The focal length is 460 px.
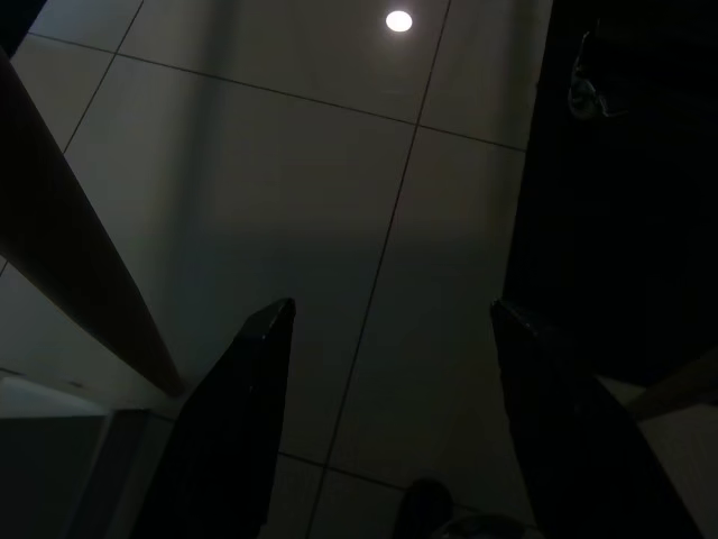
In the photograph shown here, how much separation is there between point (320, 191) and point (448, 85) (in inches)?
13.19

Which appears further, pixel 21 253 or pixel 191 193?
pixel 191 193

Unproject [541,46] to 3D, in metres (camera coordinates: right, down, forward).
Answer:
(0.361, -0.446, 0.928)

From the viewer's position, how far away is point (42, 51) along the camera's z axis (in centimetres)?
88.8

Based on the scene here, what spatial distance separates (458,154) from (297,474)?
24.22 inches

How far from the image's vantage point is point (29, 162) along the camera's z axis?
0.196m

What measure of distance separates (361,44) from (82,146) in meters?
0.568

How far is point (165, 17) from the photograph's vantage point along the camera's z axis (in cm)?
91.9

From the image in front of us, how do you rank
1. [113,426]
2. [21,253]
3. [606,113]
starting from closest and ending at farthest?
[21,253] < [113,426] < [606,113]

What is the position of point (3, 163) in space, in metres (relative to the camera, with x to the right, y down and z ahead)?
(-0.145, -0.041, 0.183)

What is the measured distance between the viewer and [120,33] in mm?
907

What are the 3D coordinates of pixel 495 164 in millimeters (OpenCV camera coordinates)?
(246, -190, 856)

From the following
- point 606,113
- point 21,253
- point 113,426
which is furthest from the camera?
point 606,113

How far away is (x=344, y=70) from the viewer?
2.957ft

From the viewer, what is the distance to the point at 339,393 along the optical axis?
71.9 centimetres

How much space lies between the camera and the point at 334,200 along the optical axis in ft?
2.709

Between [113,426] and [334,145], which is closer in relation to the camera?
[113,426]

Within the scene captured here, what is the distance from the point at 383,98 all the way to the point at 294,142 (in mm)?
193

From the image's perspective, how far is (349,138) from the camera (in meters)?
0.862

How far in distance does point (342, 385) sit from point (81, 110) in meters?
0.706

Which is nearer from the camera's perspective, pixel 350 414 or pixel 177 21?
pixel 350 414

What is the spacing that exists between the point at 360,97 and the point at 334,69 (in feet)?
0.266

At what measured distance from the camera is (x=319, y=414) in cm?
70.7
